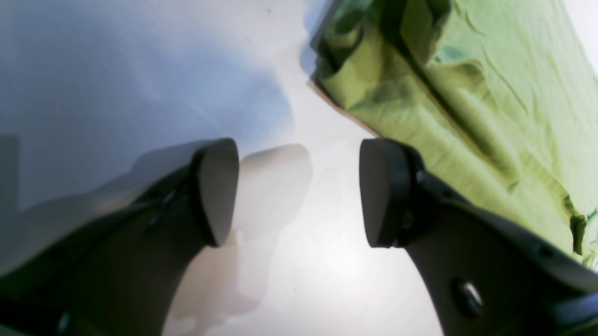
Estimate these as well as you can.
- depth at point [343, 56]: 13.8cm.
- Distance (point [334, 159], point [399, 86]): 6.4cm.
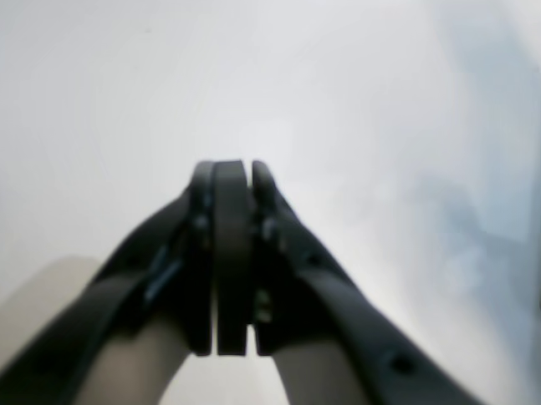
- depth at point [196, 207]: 10.0cm.
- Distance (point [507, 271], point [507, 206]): 3.5cm.
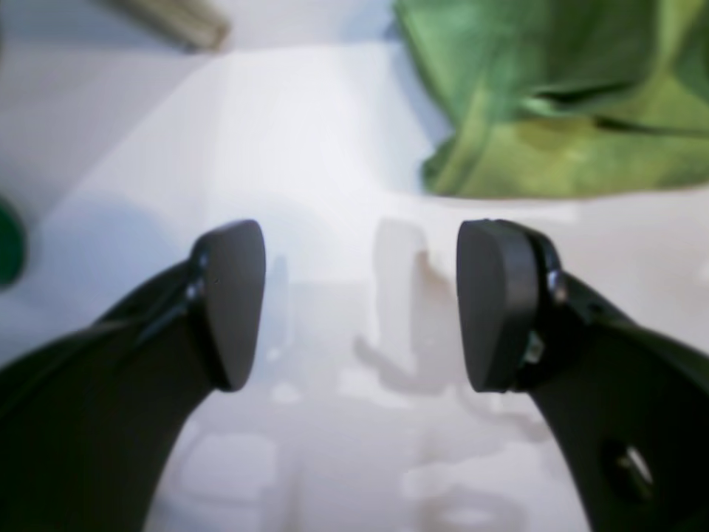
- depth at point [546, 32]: 12.0cm.
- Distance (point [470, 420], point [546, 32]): 15.6cm.
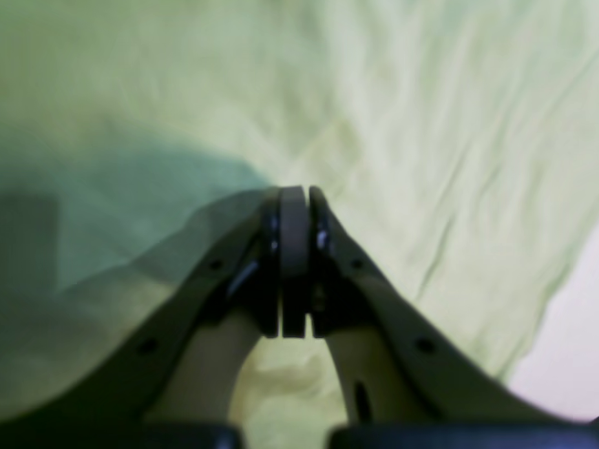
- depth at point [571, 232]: 21.8cm.
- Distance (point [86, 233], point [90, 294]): 2.2cm.
